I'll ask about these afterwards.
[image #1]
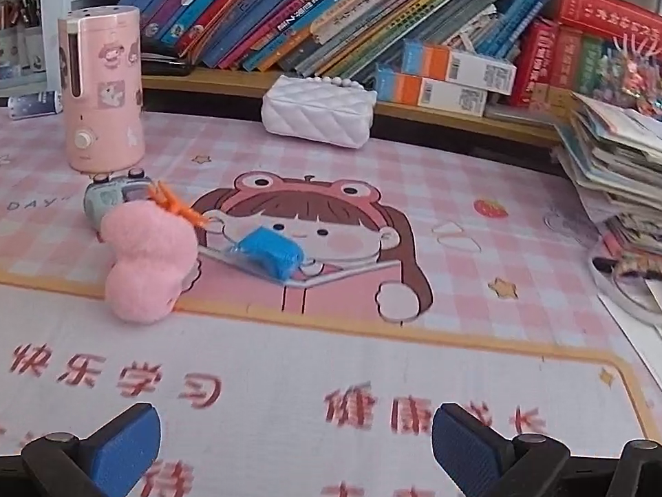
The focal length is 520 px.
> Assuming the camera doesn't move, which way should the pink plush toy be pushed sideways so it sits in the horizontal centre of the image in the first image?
right
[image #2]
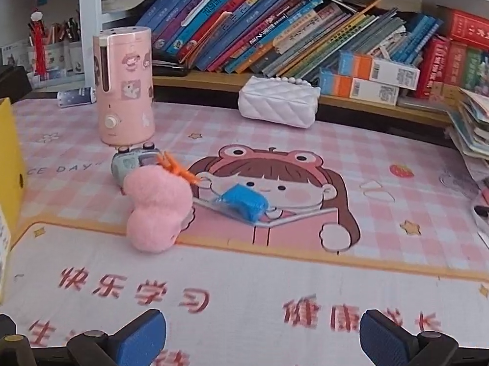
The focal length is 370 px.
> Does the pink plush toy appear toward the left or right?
left
